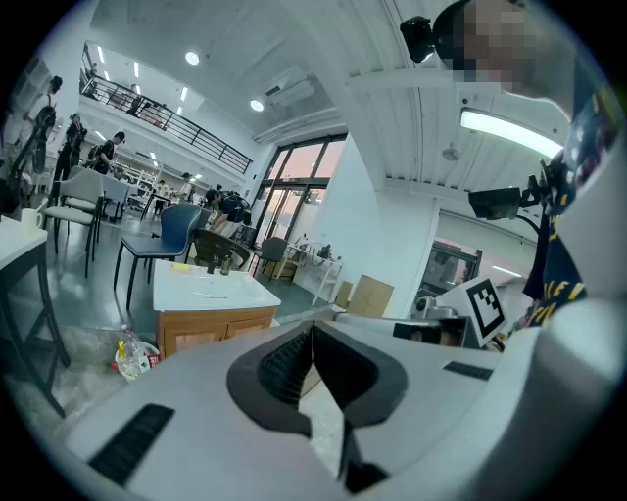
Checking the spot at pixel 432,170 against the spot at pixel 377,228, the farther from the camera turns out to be the spot at pixel 377,228.
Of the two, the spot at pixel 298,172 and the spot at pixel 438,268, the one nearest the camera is the spot at pixel 438,268.
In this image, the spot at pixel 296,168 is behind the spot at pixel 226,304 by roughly 3.80 m.
